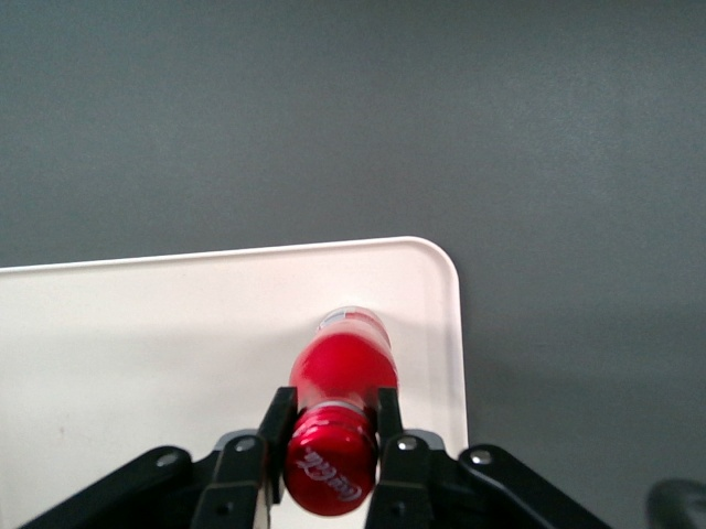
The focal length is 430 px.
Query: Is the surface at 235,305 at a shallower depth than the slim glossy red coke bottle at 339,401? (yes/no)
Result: no
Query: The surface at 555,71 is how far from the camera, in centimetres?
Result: 28.7cm
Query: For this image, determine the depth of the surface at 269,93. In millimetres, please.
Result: 297mm
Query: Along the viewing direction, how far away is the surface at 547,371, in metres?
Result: 0.302m
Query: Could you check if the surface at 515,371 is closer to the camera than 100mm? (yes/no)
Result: no
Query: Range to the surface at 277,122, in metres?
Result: 0.298m
